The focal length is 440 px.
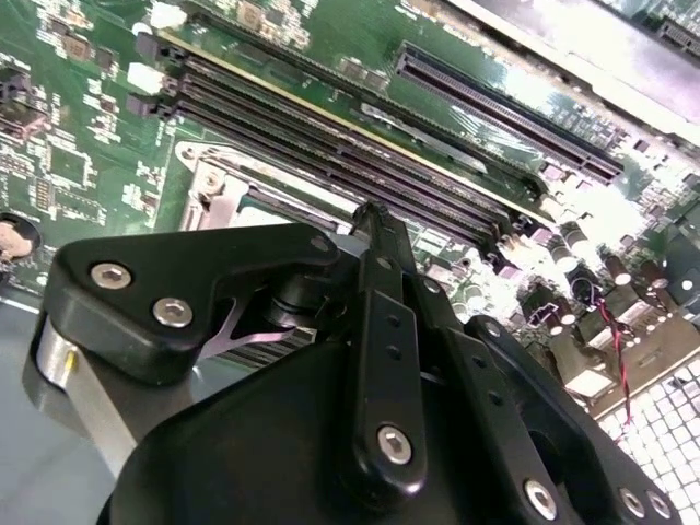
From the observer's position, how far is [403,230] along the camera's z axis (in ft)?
0.51

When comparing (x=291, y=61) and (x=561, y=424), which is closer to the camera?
(x=561, y=424)

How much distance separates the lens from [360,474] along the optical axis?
0.197 ft

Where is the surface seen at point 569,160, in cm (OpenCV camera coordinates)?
(7.8, -3.5, 15.3)

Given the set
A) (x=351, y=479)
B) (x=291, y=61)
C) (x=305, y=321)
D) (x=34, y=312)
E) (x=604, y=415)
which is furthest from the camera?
(x=34, y=312)

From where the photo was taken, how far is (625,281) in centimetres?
18.1

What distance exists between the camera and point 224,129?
0.16 meters

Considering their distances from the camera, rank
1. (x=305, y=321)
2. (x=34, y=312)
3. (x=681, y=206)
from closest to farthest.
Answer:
1. (x=305, y=321)
2. (x=681, y=206)
3. (x=34, y=312)

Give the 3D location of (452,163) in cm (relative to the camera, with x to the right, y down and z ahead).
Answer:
(3.4, -3.2, 14.3)

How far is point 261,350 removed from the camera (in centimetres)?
23.6

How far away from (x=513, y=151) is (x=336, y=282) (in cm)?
9.5

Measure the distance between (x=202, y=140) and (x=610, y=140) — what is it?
6.07 inches

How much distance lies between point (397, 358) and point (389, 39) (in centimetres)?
10.9

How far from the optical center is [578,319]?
210 millimetres

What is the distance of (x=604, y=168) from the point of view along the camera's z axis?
15.4 cm

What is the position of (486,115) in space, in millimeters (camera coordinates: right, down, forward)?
(47, -49, 146)

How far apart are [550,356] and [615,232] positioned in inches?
2.76

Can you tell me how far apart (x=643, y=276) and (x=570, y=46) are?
148 mm

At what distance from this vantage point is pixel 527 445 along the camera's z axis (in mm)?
76

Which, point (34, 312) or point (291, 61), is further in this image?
point (34, 312)

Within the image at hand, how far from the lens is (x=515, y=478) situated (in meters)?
0.07

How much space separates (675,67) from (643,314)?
0.460 ft

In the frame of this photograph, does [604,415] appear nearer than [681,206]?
No
